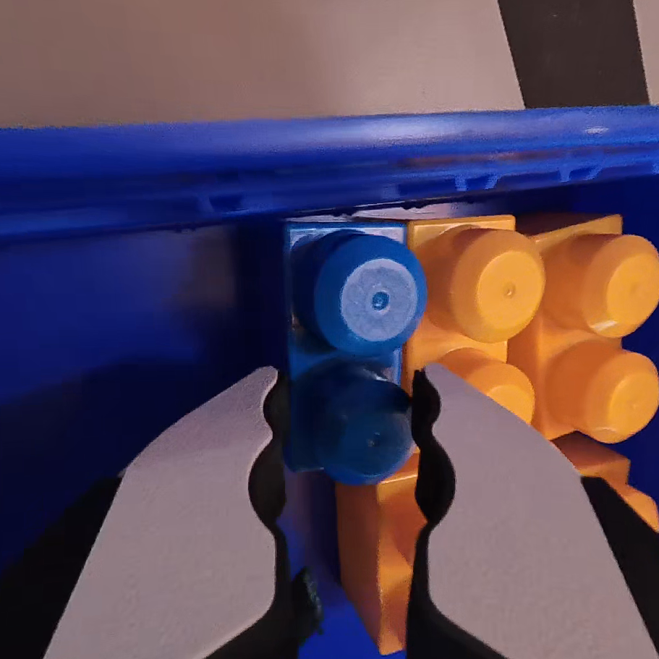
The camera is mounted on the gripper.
closest to lens, the surface at [194, 74] or the blue bin at [108, 176]: The blue bin at [108, 176].
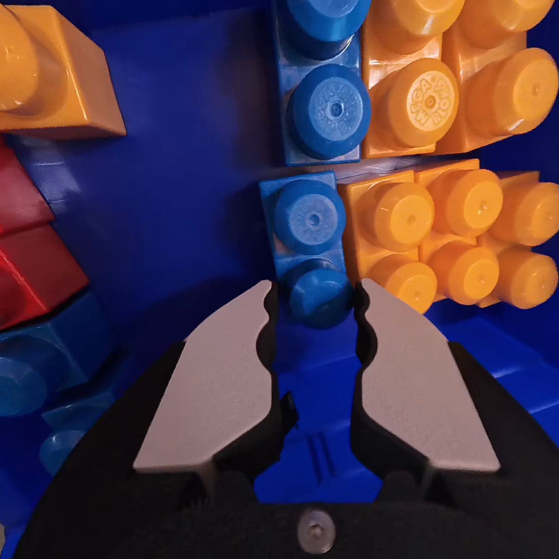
closest to lens, the surface at [270, 383] or the blue two-stud block at [306, 237]: The surface at [270, 383].
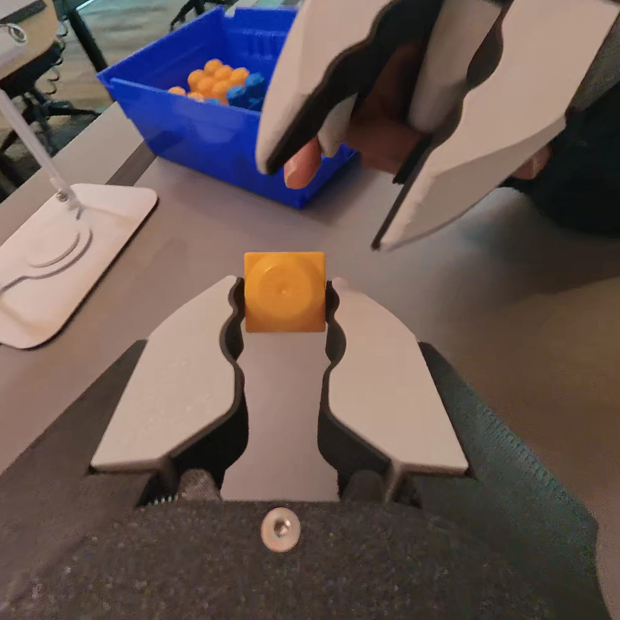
closest to lens, the surface at [116, 76] or the surface at [612, 600]: The surface at [612, 600].
